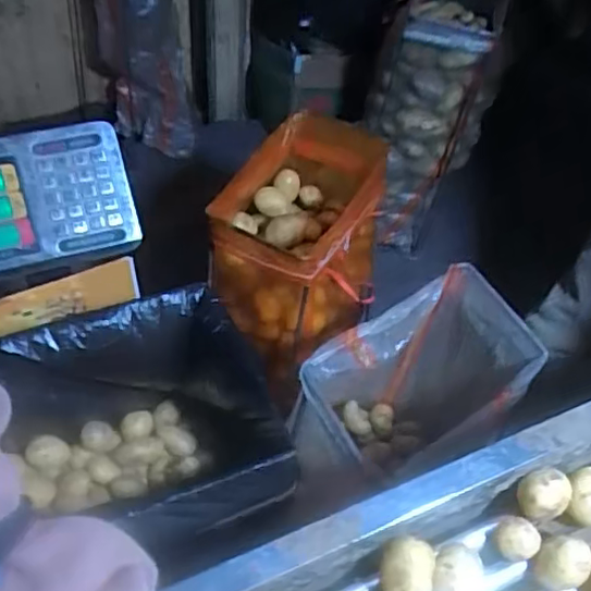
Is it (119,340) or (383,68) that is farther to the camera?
(383,68)

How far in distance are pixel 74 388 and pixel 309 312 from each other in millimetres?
381

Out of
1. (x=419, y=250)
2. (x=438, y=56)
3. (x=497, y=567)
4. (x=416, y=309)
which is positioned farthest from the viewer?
(x=419, y=250)

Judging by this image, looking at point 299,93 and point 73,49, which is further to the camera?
point 73,49

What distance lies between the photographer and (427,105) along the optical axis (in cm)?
143.4

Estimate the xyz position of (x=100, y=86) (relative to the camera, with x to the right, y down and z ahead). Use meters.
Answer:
(-0.623, -0.666, 2.191)

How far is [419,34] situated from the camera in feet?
4.329

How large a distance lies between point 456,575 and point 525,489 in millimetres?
88

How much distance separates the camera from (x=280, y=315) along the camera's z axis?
1.062m

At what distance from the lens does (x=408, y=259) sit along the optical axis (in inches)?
71.39

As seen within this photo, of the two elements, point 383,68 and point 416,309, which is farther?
point 383,68

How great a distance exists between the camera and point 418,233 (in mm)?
1775

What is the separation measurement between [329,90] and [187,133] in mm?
443

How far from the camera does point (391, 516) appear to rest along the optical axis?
489 millimetres

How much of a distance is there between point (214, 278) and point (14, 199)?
0.341m

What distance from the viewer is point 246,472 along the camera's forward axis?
0.636 metres

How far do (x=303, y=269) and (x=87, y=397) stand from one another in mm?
321

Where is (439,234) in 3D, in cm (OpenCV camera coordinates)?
(37.7, -15.9, 179.4)

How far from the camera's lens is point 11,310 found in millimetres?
915

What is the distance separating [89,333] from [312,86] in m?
1.240

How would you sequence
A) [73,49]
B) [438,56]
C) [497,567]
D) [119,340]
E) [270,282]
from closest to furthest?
[497,567] < [119,340] < [270,282] < [438,56] < [73,49]

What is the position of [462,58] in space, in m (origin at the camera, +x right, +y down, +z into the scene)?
(0.323, -0.460, 1.349)

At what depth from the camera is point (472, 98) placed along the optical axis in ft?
4.704
